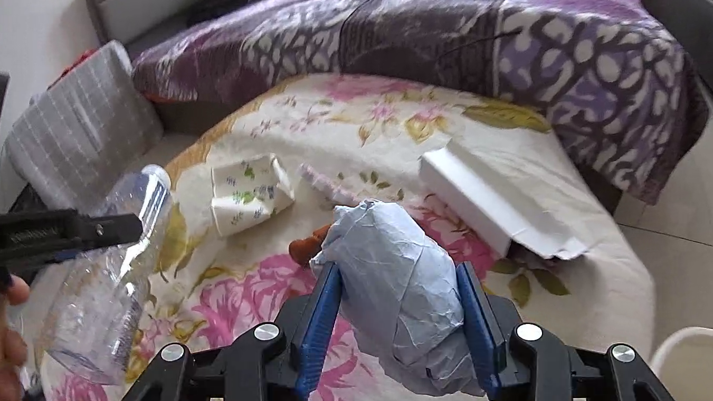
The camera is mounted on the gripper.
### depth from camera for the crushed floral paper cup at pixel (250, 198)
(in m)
Around 0.287 m

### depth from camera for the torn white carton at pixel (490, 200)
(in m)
Around 0.225 m

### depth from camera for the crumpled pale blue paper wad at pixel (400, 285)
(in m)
Around 0.105 m

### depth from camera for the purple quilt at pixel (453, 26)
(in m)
Around 0.421 m

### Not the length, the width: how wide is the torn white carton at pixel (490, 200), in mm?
Around 45 mm

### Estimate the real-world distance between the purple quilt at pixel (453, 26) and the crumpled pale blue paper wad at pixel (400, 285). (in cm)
Around 42.0 cm

